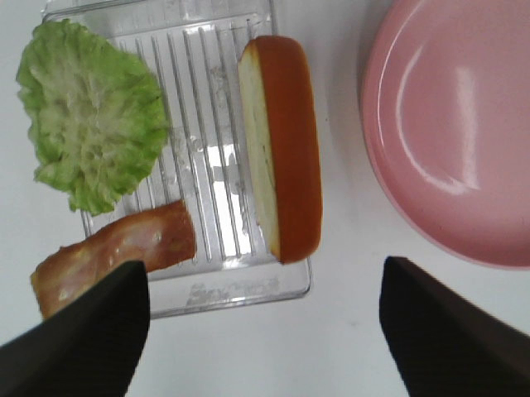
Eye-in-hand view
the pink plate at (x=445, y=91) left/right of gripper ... right
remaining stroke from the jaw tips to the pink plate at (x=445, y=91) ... 18 centimetres
